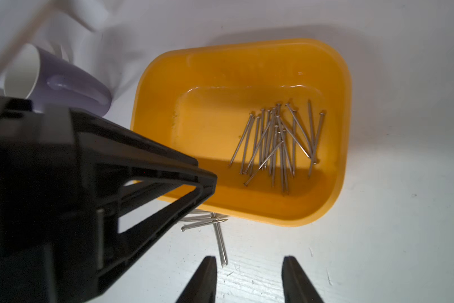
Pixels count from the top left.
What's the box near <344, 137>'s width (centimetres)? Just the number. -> 16.7
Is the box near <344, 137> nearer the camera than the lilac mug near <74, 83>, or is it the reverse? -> box
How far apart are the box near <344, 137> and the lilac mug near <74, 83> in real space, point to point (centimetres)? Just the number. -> 35.7
